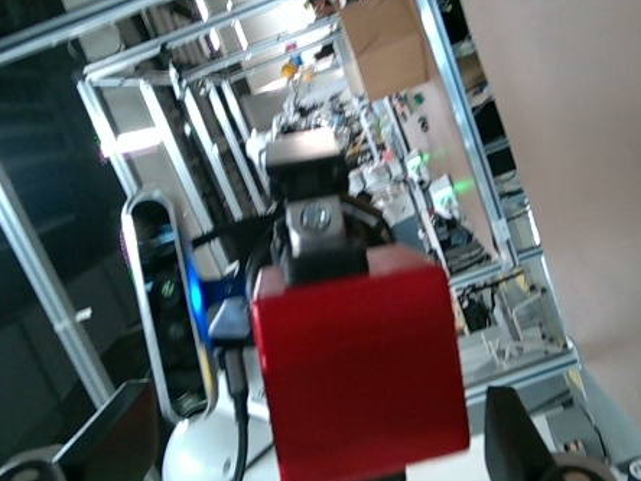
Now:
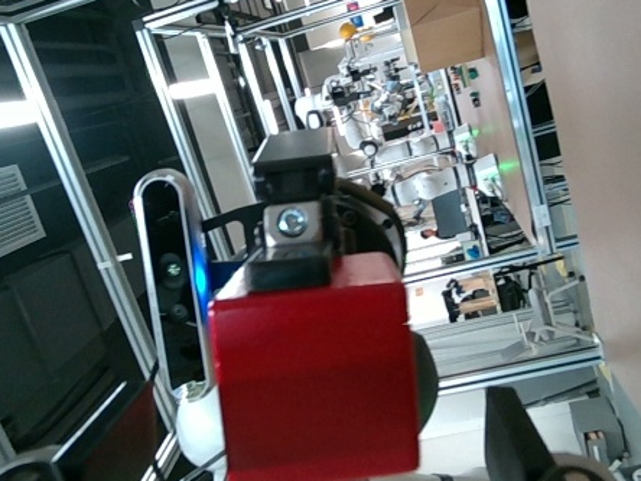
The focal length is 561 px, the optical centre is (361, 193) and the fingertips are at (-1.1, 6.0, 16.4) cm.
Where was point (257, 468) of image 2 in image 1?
[309, 459]
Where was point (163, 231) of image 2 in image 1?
[156, 252]
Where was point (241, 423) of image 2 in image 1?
[293, 408]
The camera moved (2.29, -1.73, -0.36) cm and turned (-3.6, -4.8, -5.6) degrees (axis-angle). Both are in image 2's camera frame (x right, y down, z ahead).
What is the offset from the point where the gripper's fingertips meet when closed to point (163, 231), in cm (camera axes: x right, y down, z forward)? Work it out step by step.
Match in image 1: (156, 252)
Lens distortion: small
Corrected for the turn = (156, 252) rotated by (3.6, 4.8, 5.6) degrees = (205, 198)
Disparity in x = 205 - 163 = 42 px
Pixels from centre = 205 - 361 = -156 px
Depth = (focal length · move right - pixels from centre · move ahead) / disparity = (561 · 2.29 - (-156) · (-0.36)) / 42 = (1284.69 - 56.16) / 42 = 1228.53 / 42 = 29.3 cm
Right of the camera = (x - centre x) · depth / focal length = (163 - 361) · 29.3 / 561 = -10.3 cm
Down from the camera = (y - centre y) · depth / focal length = (231 - 193) · 29.3 / 561 = 2.0 cm
From the fingertips = (right, down, depth) - fingertips = (-10.3, 2.0, 29.3) - (-1.1, 6.0, 16.4) = (-9.2, -4.0, 12.9) cm
Between the fingers? no
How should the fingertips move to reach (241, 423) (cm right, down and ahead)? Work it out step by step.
Match in image 1: (293, 408)
Lens distortion: small
Corrected for the turn = (293, 408) rotated by (3.6, 4.8, 5.6) degrees = (323, 362)
Disparity in x = 323 - 241 = 82 px
Pixels from centre = 323 - 361 = -38 px
Depth = (focal length · move right - pixels from centre · move ahead) / disparity = (561 · 2.29 - (-38) · (-0.36)) / 82 = (1284.69 - 13.68) / 82 = 1271.01 / 82 = 15.5 cm
Right of the camera = (x - centre x) · depth / focal length = (241 - 361) · 15.5 / 561 = -3.3 cm
Down from the camera = (y - centre y) · depth / focal length = (423 - 193) · 15.5 / 561 = 6.4 cm
From the fingertips = (right, down, depth) - fingertips = (-3.3, 6.4, 15.5) - (-1.1, 6.0, 16.4) = (-2.2, 0.4, -0.9) cm
Between the fingers? maybe
